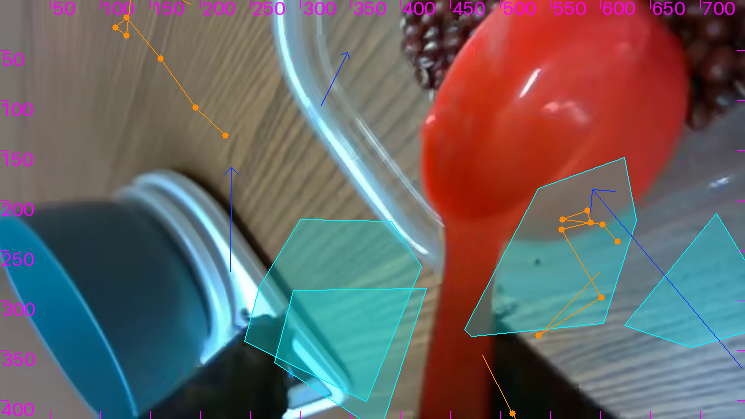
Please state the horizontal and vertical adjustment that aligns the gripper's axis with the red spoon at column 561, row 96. 3.7 centimetres to the right, 5.1 centimetres up
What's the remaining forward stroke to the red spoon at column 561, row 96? 1.8 centimetres
